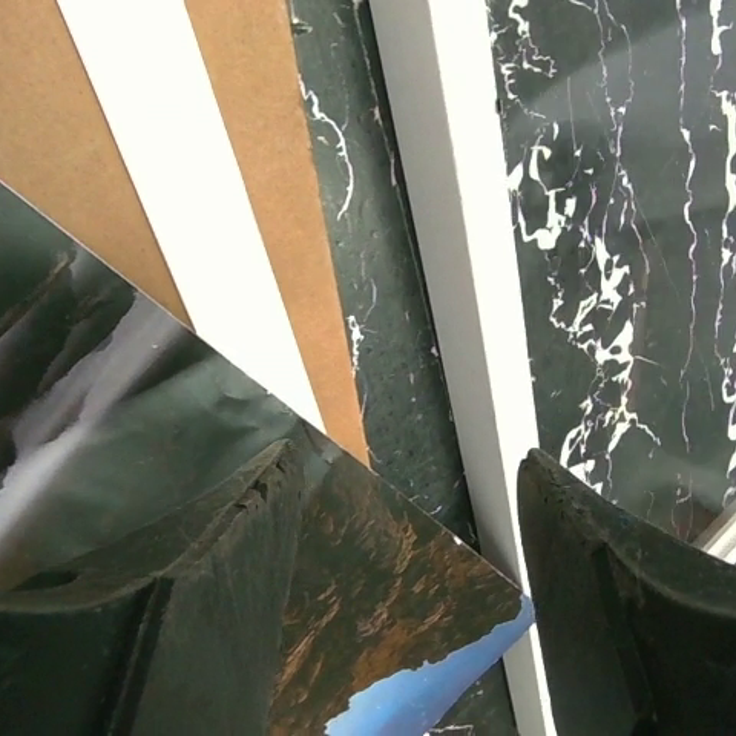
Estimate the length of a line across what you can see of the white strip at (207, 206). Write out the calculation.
Physical size ≈ 2.5 cm
Edges: (153, 230), (245, 191)
Size in pixels = √((245 − 153)² + (230 − 191)²) = 100 px
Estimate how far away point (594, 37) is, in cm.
23.2
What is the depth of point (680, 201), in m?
0.300
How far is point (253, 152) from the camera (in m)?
0.167
